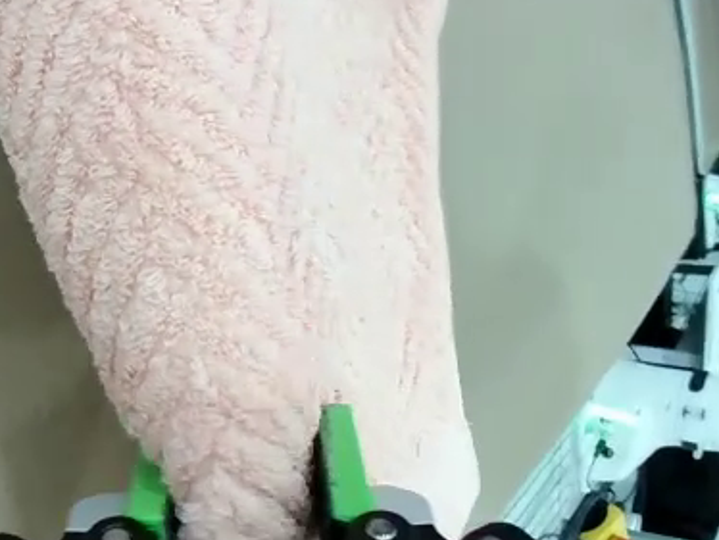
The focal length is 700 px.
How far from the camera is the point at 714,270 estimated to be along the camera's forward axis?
73.35 inches

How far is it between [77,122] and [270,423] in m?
0.068

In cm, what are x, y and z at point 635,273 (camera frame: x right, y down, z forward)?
(30.0, 0.5, 71.8)

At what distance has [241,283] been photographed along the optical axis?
5.12 inches

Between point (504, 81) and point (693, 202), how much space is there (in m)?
0.728

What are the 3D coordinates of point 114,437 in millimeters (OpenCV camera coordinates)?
(-80, 56, 218)

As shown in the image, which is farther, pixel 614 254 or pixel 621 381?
pixel 621 381

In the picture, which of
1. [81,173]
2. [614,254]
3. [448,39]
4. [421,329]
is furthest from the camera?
[614,254]

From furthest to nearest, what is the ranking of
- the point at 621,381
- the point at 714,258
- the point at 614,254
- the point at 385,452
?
the point at 714,258, the point at 621,381, the point at 614,254, the point at 385,452

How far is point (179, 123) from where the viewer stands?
124mm

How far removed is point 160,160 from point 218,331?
34mm

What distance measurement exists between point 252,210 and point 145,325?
30 millimetres

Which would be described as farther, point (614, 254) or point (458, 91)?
point (614, 254)

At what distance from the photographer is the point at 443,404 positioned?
0.211 meters

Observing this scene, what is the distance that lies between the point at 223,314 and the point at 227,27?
0.183ft

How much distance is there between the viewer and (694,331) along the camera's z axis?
197.3 centimetres

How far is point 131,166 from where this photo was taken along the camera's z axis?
12.3 centimetres

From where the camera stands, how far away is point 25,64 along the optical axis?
118mm

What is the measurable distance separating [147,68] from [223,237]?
35mm

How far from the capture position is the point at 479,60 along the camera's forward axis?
41.0 cm

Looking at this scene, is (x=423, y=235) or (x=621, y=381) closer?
(x=423, y=235)

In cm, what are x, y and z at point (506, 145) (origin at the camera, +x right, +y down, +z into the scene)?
(9.6, -8.0, 44.0)

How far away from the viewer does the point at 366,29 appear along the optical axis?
7.36 inches
